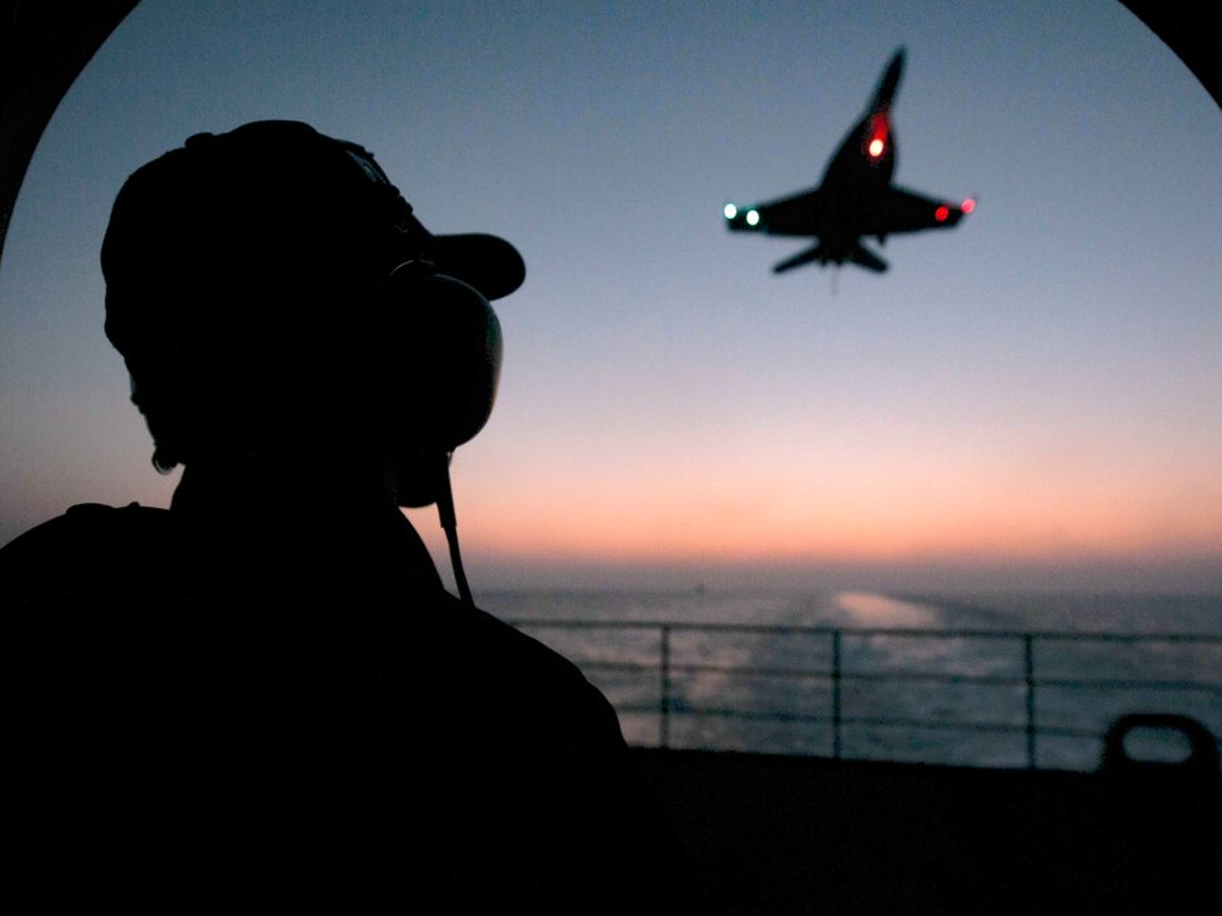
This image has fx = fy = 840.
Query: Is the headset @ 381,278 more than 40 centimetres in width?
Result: No
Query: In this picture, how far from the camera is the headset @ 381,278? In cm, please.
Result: 55.8 centimetres
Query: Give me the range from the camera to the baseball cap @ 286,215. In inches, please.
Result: 20.4 inches
